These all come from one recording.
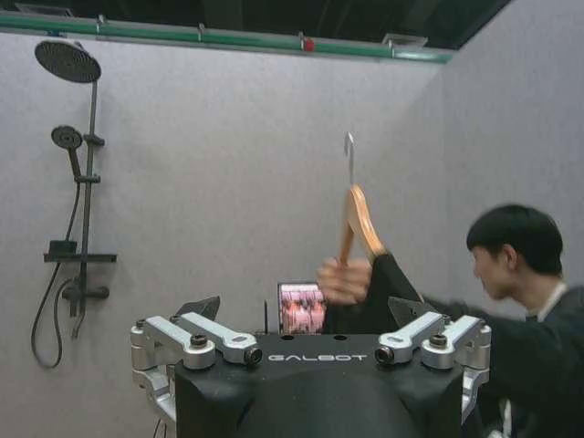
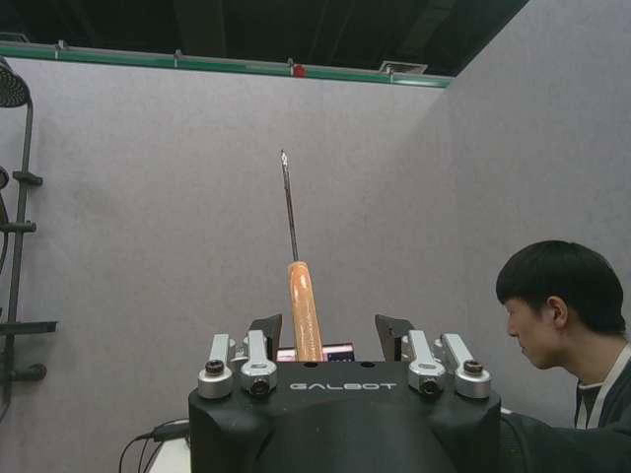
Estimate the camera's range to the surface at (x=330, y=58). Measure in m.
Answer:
I'd say 4.55 meters.
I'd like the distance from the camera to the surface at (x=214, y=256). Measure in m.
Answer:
The camera is 1.57 meters from the surface at (x=214, y=256).
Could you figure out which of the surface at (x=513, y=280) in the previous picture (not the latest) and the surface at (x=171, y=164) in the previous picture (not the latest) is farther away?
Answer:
The surface at (x=171, y=164) in the previous picture (not the latest), I'd say.
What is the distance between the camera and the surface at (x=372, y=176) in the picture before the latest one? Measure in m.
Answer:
It's about 1.89 meters away.
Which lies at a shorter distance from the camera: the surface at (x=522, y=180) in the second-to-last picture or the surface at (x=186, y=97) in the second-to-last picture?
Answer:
It looks like the surface at (x=522, y=180) in the second-to-last picture is nearer.
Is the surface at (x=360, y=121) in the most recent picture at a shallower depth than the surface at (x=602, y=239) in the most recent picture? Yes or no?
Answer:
No
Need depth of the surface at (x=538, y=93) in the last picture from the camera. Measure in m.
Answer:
1.33 meters.
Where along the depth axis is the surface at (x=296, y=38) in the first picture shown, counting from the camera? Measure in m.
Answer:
About 3.53 meters from the camera.
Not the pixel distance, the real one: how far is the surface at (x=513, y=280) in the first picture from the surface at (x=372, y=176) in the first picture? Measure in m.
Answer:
Looks like 1.06 meters.
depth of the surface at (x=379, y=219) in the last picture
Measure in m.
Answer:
Roughly 1.73 meters.
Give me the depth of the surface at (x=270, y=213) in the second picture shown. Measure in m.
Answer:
The depth is 1.64 meters.
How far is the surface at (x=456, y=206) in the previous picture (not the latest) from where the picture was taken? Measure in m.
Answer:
Roughly 1.85 meters from the viewpoint.
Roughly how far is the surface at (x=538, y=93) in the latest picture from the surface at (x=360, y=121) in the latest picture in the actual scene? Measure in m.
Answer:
Roughly 0.73 meters.
